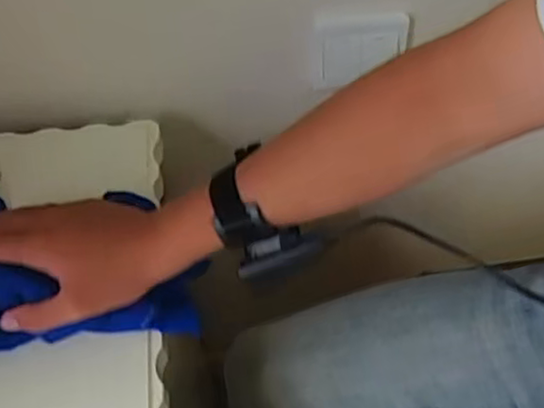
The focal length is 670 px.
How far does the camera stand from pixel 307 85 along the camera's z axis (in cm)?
63.9

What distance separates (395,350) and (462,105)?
22.1 cm

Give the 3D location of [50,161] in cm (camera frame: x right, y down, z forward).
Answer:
(-18.8, -3.6, 59.4)

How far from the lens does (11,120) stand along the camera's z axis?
61.1cm

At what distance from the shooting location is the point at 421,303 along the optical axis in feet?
1.740

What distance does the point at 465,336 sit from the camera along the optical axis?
503mm

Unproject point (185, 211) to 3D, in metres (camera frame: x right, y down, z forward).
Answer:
(-0.061, 0.005, 0.490)

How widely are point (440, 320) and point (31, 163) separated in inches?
14.51

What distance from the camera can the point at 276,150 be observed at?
0.449m

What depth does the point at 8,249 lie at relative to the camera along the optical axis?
482 mm

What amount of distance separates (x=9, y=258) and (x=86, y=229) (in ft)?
0.174

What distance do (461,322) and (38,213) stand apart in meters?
0.330

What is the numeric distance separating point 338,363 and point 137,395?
0.282 metres

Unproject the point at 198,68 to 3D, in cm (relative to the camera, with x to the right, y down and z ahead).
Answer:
(-6.2, -11.7, 58.4)

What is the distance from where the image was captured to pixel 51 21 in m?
0.509

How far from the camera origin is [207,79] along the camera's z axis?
1.965 ft

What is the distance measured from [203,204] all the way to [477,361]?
236 millimetres

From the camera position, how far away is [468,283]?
530mm
